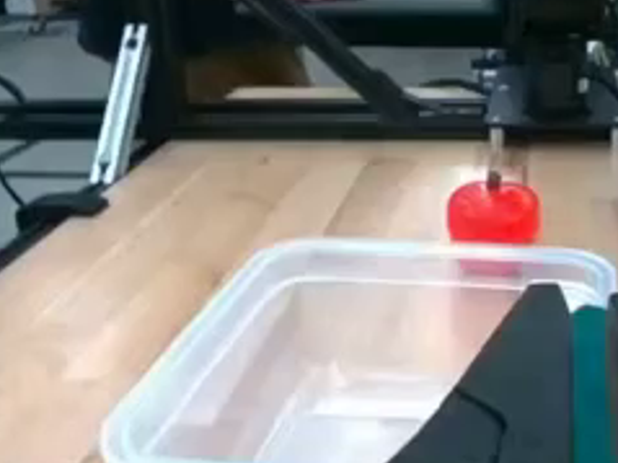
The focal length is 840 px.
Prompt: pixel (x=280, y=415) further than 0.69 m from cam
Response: No

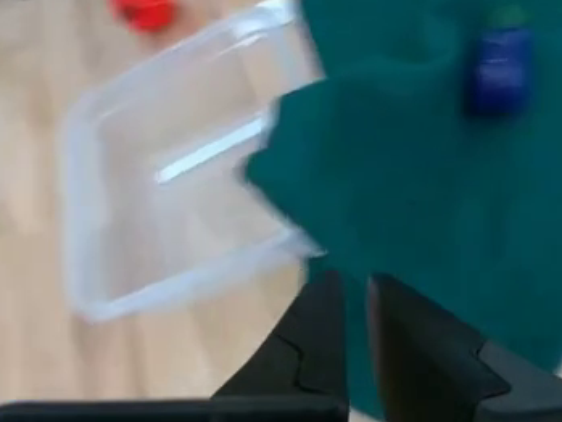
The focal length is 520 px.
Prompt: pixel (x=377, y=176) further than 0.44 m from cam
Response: No

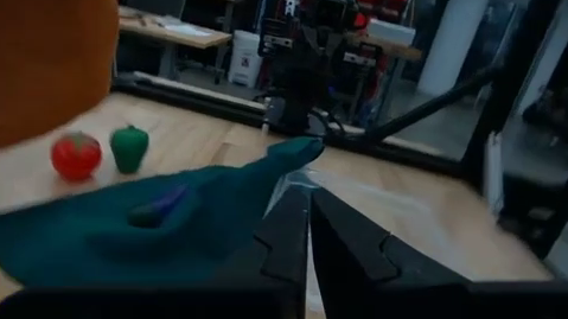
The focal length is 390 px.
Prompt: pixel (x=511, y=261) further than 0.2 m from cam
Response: Yes

